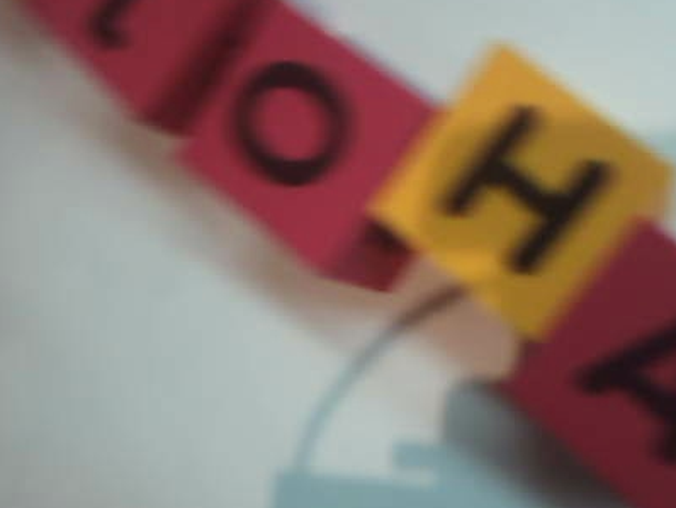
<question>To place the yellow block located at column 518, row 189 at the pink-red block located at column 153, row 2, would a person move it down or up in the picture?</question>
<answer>up</answer>
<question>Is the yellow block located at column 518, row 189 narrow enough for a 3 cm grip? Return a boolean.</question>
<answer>false</answer>
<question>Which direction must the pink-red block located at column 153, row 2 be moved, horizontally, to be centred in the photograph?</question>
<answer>right</answer>
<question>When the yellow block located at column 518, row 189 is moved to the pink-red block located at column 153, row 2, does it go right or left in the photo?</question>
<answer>left</answer>
